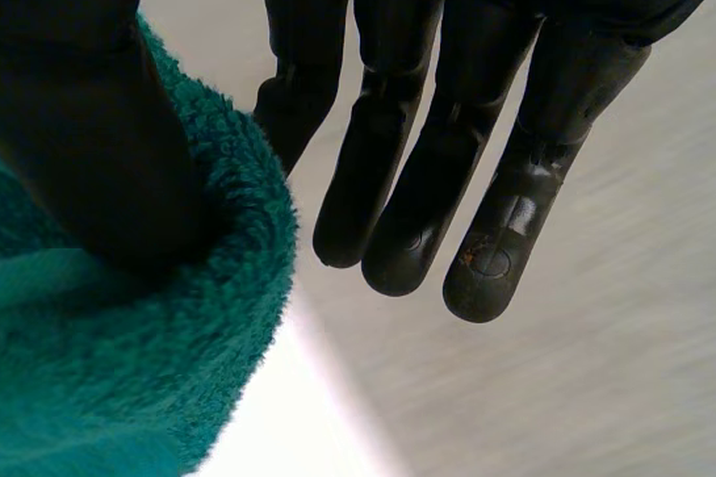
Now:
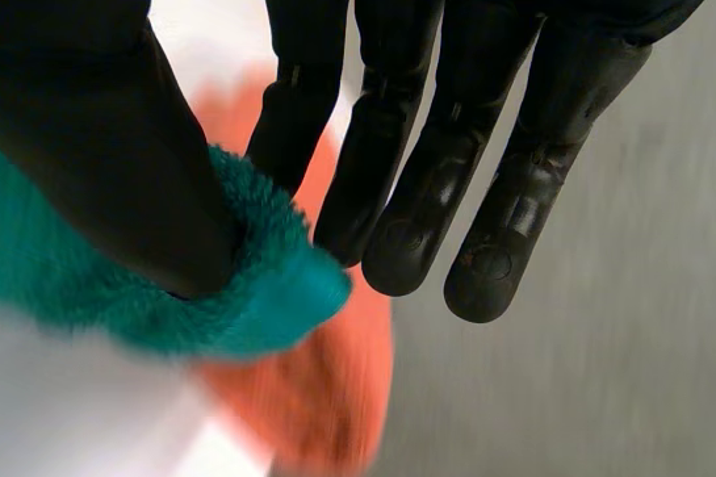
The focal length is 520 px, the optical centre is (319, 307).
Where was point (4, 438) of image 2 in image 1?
out of view
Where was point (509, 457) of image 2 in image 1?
out of view
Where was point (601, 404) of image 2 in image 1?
out of view
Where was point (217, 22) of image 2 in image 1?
out of view
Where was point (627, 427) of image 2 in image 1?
out of view
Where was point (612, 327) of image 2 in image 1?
out of view
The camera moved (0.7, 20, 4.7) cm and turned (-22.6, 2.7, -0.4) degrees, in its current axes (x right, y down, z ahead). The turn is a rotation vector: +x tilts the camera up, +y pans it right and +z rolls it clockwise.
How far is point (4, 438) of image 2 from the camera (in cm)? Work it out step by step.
Match in image 1: out of view, so can't triangulate
Estimated depth ≈ 17.9 cm
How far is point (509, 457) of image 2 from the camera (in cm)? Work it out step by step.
Match in image 1: out of view, so can't triangulate
Estimated depth ≈ 83.7 cm
